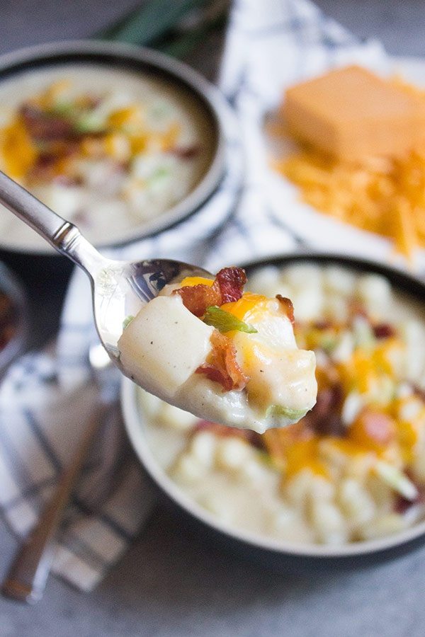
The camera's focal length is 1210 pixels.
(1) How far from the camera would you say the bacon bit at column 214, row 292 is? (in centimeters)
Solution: 31.2 cm
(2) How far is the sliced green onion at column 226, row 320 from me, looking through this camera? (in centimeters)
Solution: 30.4 cm
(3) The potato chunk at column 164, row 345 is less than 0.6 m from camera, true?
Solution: yes
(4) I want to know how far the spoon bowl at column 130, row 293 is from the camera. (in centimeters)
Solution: 33.2 cm
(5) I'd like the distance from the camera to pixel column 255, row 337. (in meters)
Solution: 0.308 m
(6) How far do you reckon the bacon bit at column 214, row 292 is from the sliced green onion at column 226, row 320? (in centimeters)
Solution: 1.1 cm
